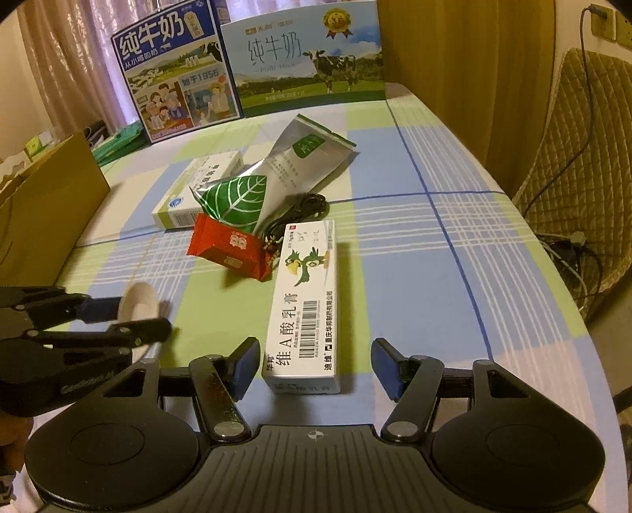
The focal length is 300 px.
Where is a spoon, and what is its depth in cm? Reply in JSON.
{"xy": [136, 304], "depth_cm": 20.4}
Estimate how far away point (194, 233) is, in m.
0.214
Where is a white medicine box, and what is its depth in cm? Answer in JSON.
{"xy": [187, 186], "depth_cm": 30.5}
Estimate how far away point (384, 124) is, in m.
0.393
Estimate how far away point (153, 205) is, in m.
0.344
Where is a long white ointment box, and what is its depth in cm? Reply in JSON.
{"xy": [306, 308], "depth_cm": 17.0}
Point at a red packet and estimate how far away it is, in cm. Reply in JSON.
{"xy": [229, 249], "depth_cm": 21.3}
